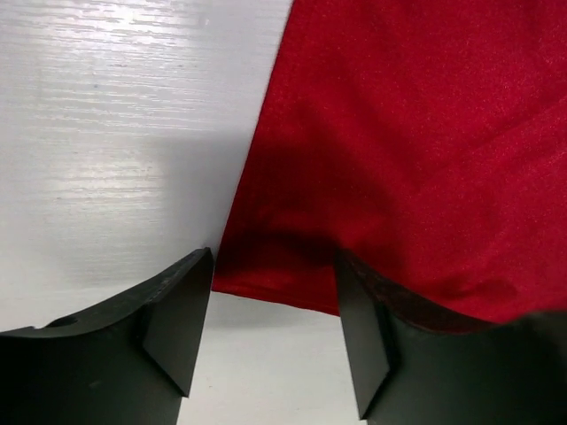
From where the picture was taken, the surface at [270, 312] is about 0.170 m away.
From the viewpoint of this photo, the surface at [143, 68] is 0.115 m away.
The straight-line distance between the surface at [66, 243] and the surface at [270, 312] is 0.094 m.
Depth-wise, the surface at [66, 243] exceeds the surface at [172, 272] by 0.027 m.
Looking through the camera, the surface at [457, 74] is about 0.129 m away.
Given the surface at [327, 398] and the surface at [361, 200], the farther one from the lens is the surface at [327, 398].
